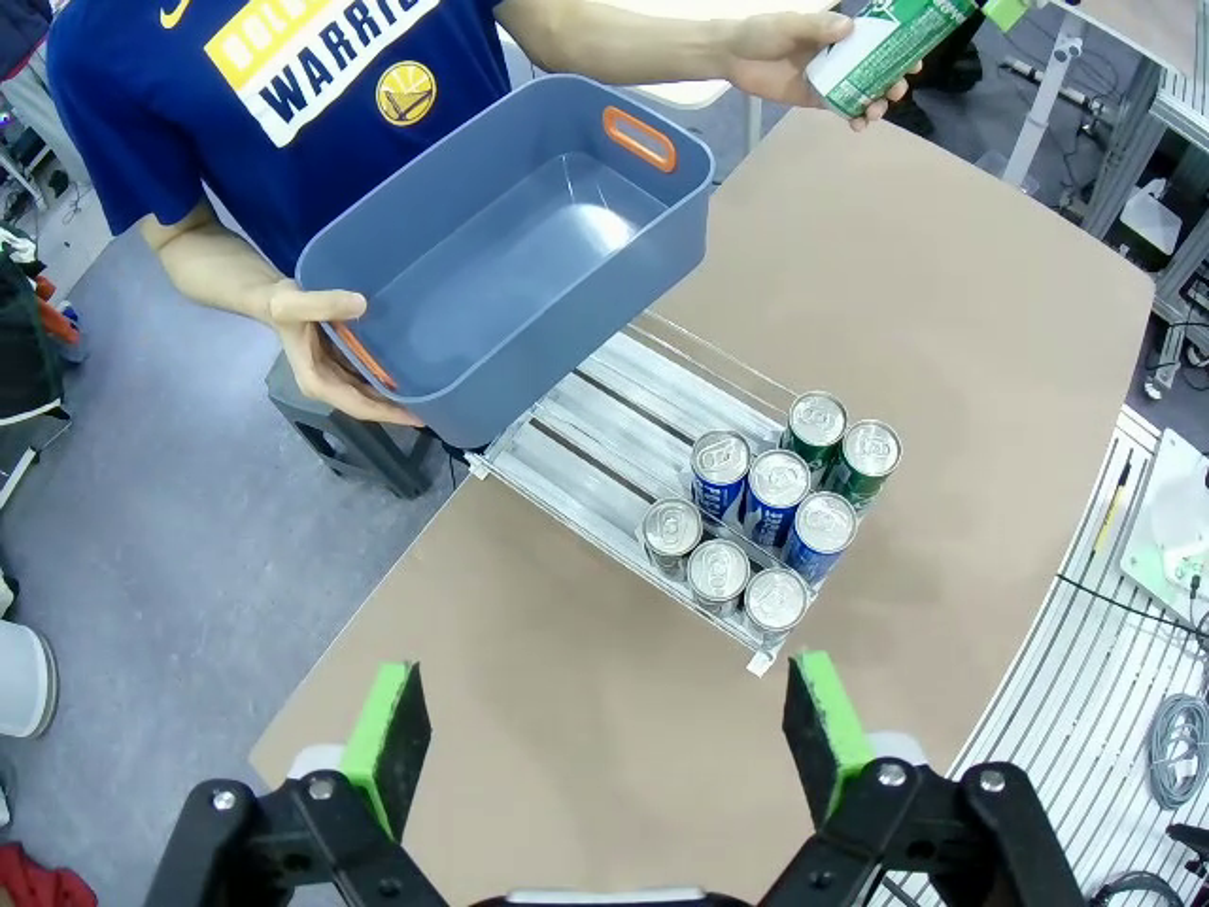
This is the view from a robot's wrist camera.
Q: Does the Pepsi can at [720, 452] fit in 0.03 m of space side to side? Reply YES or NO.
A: NO.
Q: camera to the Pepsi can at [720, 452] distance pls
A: 0.568 m.
